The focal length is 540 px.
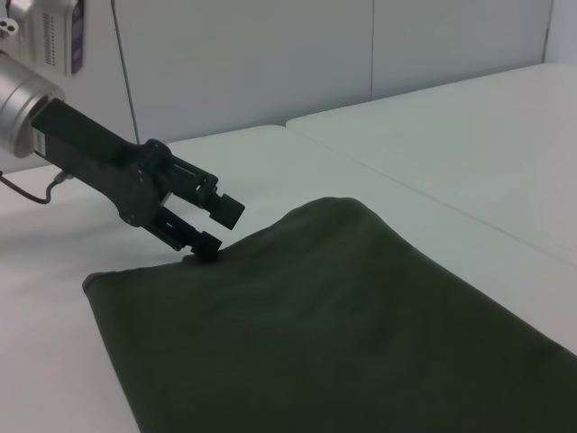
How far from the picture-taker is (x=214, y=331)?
1.183 feet

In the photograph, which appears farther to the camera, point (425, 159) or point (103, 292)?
point (425, 159)

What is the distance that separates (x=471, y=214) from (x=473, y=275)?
106 mm

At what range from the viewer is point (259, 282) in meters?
0.406

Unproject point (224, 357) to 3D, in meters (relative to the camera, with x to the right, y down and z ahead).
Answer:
(-0.043, 0.086, 0.336)

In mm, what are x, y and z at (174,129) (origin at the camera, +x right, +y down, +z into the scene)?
(-164, -122, 752)

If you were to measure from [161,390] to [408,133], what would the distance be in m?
0.517

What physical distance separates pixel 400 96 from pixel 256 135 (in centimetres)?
28.0

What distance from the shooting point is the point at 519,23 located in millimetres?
982

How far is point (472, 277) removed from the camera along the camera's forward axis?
1.340 ft

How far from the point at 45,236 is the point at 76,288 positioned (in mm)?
109

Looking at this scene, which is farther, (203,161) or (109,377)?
(203,161)

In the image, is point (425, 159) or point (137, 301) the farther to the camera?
point (425, 159)

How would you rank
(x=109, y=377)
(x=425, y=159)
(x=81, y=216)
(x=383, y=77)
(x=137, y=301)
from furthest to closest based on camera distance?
(x=383, y=77) → (x=425, y=159) → (x=81, y=216) → (x=137, y=301) → (x=109, y=377)

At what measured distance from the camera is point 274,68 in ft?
2.588

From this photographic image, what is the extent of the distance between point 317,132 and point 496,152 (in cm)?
23.7

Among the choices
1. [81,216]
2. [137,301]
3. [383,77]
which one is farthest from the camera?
[383,77]

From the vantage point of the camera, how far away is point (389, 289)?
15.61 inches

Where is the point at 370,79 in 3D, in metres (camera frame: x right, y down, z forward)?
(0.124, -0.223, 0.881)

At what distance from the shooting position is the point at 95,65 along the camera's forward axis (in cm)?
67.1

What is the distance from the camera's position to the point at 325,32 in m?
0.807

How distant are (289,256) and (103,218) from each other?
0.215 metres

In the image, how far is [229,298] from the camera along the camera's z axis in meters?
0.392
